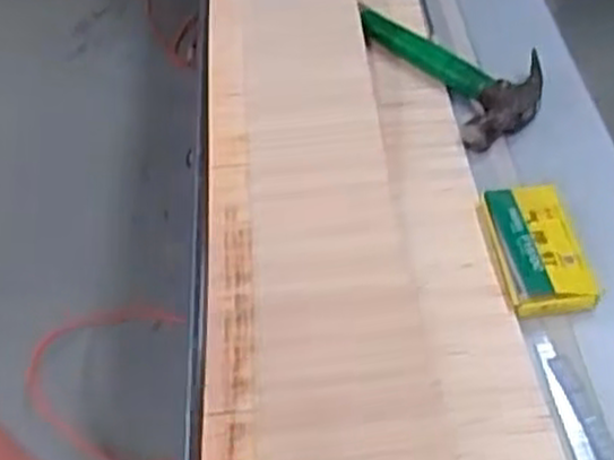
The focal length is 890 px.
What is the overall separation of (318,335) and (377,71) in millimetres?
339

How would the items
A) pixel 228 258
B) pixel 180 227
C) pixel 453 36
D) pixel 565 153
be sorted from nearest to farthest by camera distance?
1. pixel 228 258
2. pixel 565 153
3. pixel 453 36
4. pixel 180 227

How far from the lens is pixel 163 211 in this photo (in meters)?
2.226

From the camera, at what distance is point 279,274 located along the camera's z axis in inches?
27.81

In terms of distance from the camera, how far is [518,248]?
27.21 inches

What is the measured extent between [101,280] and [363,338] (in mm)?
1772

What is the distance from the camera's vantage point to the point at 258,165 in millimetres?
795

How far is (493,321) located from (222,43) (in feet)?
1.319

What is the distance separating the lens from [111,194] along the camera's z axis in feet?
7.659

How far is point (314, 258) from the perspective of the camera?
711 millimetres

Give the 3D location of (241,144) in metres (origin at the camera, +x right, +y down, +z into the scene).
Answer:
(-0.060, -0.079, 0.812)

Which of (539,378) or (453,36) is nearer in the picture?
(539,378)

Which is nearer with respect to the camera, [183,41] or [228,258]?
[228,258]

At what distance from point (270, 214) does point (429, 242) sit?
0.136 metres

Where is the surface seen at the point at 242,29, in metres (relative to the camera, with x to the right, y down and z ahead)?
(-0.064, -0.200, 0.884)

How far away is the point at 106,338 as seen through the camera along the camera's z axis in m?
1.756

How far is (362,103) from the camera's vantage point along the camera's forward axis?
33.27 inches

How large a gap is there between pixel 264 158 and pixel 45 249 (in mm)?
1705

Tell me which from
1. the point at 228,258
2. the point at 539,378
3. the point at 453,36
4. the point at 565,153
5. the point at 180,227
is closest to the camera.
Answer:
the point at 539,378

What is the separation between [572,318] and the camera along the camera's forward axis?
665 mm

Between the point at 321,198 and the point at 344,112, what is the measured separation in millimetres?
116

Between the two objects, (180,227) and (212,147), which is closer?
(212,147)

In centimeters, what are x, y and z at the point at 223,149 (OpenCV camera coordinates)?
(-7.6, -7.3, 80.7)
